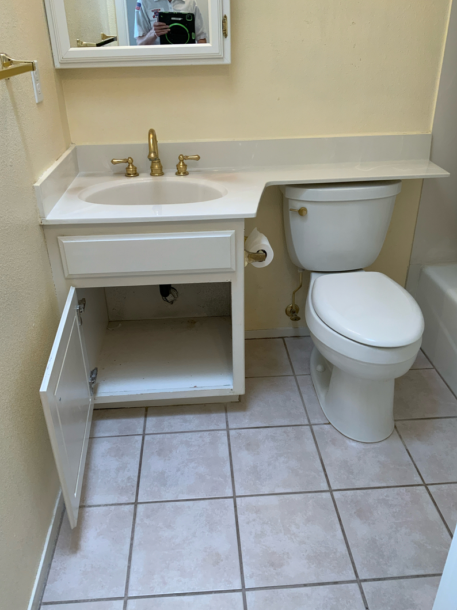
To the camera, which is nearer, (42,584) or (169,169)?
(42,584)

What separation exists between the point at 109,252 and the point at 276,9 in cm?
95

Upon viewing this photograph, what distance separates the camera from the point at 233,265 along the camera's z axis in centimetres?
145

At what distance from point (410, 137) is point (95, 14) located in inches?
44.4

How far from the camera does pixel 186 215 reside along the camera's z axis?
135cm

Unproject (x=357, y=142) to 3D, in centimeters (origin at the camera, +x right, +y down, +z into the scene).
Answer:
(46, -58, 176)

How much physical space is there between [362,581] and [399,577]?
0.30 feet

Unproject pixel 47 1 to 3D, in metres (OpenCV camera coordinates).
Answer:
(-0.53, -0.89, 1.44)

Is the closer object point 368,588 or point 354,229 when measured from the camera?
point 368,588

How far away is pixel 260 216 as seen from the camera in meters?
1.87

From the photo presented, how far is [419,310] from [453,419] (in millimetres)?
468

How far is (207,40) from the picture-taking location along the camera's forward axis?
5.08 ft

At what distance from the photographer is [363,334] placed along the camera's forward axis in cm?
137

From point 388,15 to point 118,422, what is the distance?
161 centimetres

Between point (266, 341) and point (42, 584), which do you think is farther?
point (266, 341)

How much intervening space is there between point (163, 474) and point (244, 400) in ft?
1.37

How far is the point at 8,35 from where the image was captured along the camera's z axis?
115 centimetres

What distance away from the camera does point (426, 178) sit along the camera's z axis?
185 centimetres

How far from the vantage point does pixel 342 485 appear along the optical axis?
143cm

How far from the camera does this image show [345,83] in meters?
1.68

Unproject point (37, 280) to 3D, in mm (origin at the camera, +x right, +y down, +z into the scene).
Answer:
(-493, -64, 1271)

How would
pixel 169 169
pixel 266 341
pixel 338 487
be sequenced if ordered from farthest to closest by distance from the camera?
1. pixel 266 341
2. pixel 169 169
3. pixel 338 487

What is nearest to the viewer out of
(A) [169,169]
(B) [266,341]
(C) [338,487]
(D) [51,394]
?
(D) [51,394]
